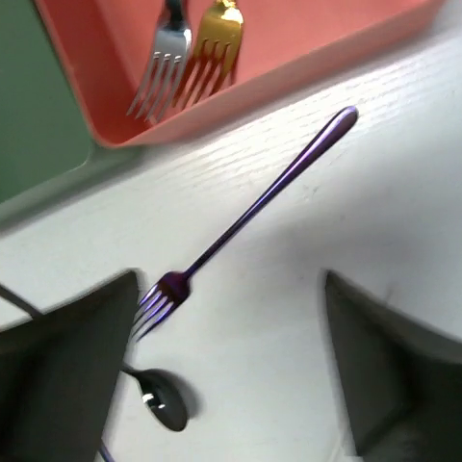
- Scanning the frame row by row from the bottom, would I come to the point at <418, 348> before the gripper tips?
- Yes
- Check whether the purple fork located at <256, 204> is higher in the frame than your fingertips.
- Yes
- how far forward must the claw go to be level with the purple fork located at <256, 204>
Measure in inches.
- Approximately 3.5 inches
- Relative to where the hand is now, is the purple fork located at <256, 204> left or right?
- Right
